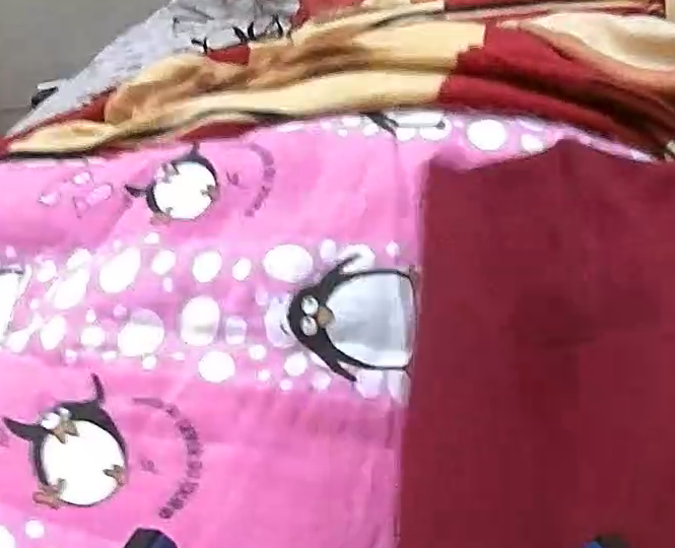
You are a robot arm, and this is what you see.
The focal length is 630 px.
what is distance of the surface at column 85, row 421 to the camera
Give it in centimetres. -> 20.4cm
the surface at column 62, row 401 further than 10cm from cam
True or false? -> true
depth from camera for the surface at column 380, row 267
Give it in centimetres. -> 23.8cm
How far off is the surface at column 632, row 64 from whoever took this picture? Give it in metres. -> 0.327m
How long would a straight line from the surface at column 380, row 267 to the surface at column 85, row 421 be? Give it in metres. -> 0.123m
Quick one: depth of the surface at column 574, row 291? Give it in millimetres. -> 204mm
